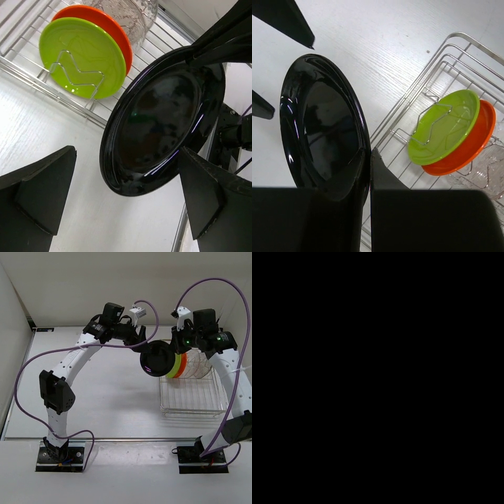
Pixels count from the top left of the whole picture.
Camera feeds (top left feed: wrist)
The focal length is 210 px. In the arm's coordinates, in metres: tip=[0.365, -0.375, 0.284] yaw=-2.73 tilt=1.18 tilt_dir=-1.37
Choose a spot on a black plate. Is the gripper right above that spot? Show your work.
Black plate: at (158, 126)
Spot straight below the gripper: (115, 153)
Error right in the picture ≈ 0.046 m
Error up in the picture ≈ 0.030 m
Picture right, in the arm's axes = (cos(yaw), sin(yaw)) = (cos(-2.73), sin(-2.73)) = (-0.916, -0.400)
Picture up, in the arm's axes = (-sin(yaw), cos(yaw)) = (0.400, -0.916)
Move = error right · picture right + error up · picture up = 0.046 · (-0.916, -0.400) + 0.030 · (0.400, -0.916) = (-0.030, -0.046) m
Target = tip + move = (0.365, -0.375) + (-0.030, -0.046) = (0.335, -0.421) m
Length of the move = √((-0.030)² + (-0.046)²) = 0.055 m
Lined up (within 0.02 m)? 0.055 ≥ 0.02, so no
